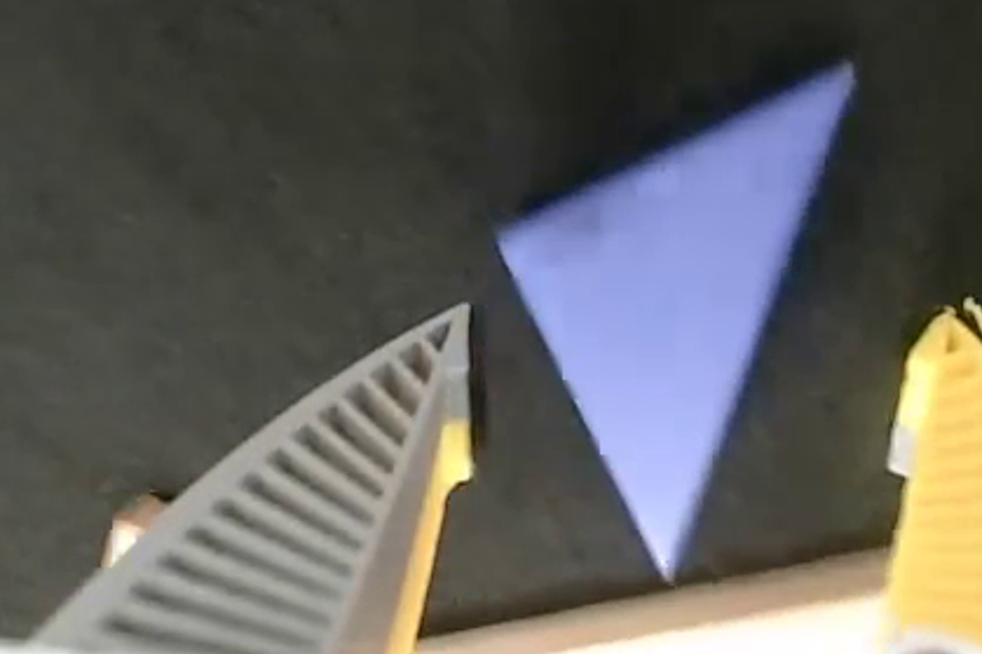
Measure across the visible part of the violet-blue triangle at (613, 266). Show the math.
Real size ≈ 3.5 cm
Opposite edges: (505, 227), (768, 322)
Size in the image = √((768 − 505)² + (322 − 227)²) = 280 px
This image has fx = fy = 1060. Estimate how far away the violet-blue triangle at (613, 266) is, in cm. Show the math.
Depth = focal length × real size ÷ size in the image = 1060 × 3.5 ÷ 280 = 13.2 cm
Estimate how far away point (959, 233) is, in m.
0.123
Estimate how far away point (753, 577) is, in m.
0.144
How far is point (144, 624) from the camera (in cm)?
8.0
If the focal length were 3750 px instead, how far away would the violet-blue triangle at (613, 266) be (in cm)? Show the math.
Depth = focal length × real size ÷ size in the image = 3750 × 3.5 ÷ 280 = 46.9 cm
